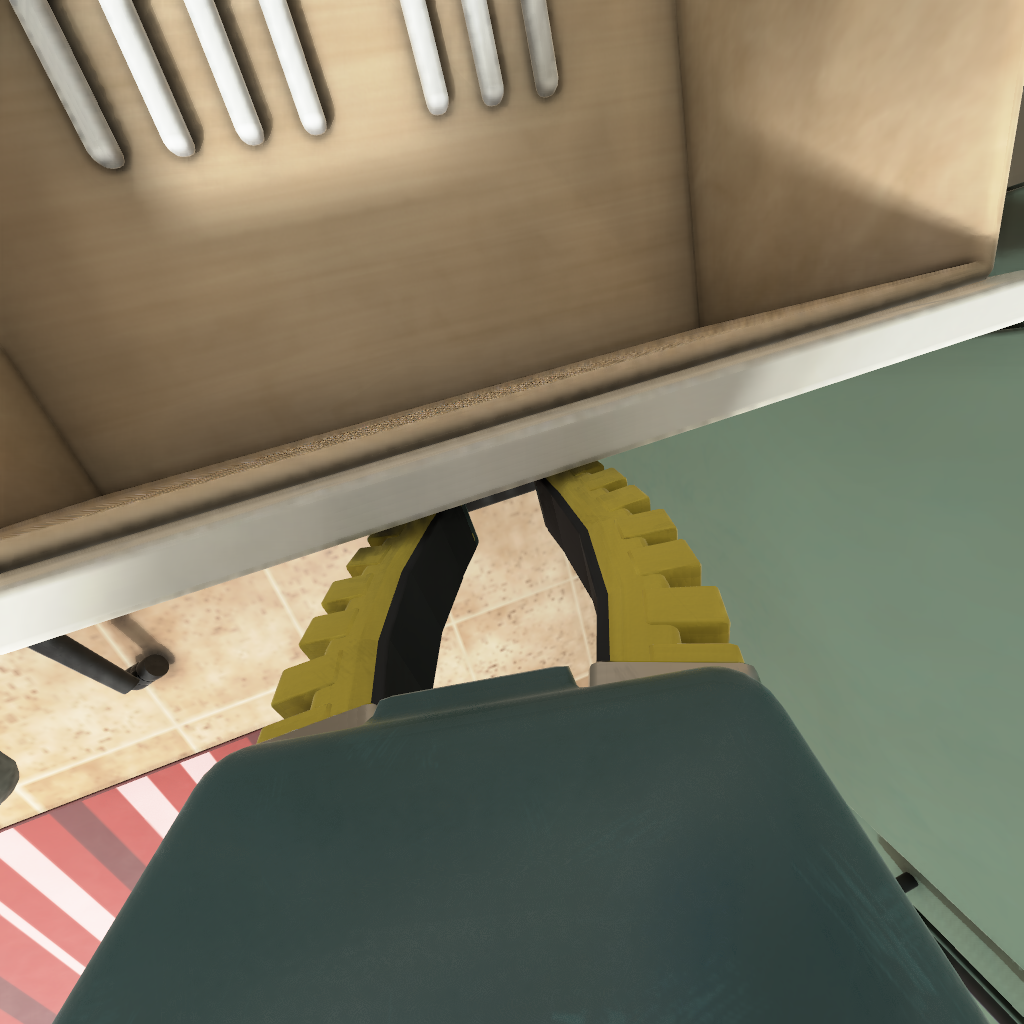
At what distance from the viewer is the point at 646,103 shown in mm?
252

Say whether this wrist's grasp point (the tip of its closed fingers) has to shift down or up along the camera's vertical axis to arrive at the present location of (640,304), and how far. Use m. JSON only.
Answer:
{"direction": "up", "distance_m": 0.158}

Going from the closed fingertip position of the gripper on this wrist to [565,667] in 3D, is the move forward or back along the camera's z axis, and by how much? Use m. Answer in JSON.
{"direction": "back", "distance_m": 0.084}

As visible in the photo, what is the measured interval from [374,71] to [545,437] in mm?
268

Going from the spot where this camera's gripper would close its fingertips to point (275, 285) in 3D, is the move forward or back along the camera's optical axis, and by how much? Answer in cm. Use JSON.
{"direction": "forward", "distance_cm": 9.1}

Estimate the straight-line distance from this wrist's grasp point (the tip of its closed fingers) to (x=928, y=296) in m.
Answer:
0.194

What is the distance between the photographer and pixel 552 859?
1.37 inches

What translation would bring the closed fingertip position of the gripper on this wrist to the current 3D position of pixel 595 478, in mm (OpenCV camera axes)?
(27, -9, -30)

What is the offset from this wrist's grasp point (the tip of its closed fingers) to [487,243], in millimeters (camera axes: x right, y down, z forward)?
(-13, -178, 112)

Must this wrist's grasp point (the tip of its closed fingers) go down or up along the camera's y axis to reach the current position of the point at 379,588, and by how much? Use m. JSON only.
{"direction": "down", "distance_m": 0.020}

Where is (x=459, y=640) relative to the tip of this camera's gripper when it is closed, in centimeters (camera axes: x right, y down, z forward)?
(-12.6, 31.6, 78.8)

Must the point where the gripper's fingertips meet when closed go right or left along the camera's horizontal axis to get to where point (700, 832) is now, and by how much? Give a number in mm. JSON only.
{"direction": "right", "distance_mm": 20}

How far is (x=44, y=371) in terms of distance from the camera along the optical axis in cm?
21.7

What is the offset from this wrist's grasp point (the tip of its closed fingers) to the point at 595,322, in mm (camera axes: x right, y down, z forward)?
(66, -142, 144)

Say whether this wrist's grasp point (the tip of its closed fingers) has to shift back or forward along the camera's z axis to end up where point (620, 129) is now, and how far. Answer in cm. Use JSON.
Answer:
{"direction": "forward", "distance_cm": 11.2}

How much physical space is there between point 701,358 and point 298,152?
0.256 metres

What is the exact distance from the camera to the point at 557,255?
0.869 ft

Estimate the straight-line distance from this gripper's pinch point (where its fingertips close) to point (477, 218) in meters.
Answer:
0.219

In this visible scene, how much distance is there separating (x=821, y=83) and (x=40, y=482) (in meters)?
0.452

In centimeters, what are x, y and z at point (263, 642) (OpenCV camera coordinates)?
(-53.3, 28.0, 81.2)
